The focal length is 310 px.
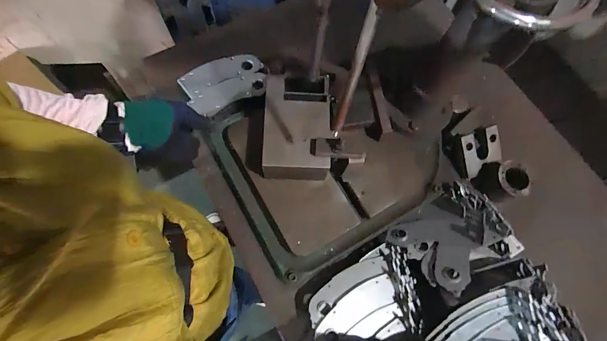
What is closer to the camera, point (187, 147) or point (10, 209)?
point (10, 209)

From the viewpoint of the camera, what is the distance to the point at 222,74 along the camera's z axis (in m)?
0.670

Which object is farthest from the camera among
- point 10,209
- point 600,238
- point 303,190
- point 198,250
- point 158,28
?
point 158,28

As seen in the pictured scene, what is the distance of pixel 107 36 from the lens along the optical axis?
0.968m

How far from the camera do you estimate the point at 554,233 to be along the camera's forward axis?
0.711 meters

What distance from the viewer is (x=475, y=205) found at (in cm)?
60.6

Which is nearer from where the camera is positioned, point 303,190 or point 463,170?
point 303,190

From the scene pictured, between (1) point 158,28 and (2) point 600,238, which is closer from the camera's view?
(2) point 600,238

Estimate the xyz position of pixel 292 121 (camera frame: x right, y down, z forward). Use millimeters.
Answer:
(-19, -90, 564)

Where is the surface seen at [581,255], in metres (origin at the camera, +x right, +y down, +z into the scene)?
(0.611, 0.186, 0.678)

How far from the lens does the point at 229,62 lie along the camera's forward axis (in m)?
0.679

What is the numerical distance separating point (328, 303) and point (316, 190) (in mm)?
201

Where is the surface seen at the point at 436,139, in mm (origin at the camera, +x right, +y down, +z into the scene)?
(271, -63, 630)

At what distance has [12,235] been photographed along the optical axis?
0.182 metres

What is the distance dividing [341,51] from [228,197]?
1.708 feet

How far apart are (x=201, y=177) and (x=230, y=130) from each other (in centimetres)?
11.8

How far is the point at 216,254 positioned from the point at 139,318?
8.29 inches

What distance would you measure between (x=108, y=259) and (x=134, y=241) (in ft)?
0.089

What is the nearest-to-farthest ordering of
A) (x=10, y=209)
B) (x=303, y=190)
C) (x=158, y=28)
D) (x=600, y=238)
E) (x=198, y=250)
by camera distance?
(x=10, y=209)
(x=198, y=250)
(x=303, y=190)
(x=600, y=238)
(x=158, y=28)

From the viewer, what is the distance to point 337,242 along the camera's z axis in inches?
23.34

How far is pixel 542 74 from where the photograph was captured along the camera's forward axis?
3.607ft

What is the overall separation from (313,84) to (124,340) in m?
0.495

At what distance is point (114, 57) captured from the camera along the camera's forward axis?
104.8 centimetres
